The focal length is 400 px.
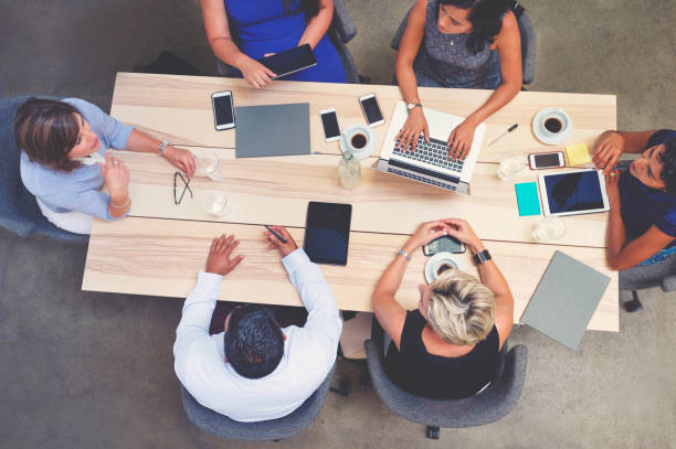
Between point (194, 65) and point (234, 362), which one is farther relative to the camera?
point (194, 65)

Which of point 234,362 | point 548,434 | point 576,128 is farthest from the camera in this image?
point 548,434

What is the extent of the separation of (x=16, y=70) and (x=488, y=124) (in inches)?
128

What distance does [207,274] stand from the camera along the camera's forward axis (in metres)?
1.54

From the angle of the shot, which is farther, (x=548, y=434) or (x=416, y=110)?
(x=548, y=434)

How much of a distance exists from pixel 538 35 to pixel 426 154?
180cm

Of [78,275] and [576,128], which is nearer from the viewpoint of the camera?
[576,128]

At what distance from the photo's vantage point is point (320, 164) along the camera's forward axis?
166cm

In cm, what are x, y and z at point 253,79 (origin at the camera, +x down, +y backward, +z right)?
(-62, -170, -36)

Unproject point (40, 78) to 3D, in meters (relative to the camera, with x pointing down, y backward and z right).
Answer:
(-1.04, -2.84, -2.12)

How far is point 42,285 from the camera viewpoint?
2549mm

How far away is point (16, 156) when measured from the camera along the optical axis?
1670mm

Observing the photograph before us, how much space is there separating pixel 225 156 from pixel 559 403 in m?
2.25

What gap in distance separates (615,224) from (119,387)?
2.72 m

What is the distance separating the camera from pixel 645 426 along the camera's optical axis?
87.3 inches

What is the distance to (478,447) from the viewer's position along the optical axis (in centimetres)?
224

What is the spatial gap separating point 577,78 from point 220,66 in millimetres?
2301

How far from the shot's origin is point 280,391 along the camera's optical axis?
1.31 meters

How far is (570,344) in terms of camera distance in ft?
4.84

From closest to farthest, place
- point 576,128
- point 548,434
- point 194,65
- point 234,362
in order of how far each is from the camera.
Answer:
point 234,362
point 576,128
point 548,434
point 194,65

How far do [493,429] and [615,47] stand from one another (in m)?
2.59

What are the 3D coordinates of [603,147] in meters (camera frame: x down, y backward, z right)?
(-0.30, -1.57, 1.05)

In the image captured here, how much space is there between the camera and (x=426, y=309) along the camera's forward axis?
53.0 inches
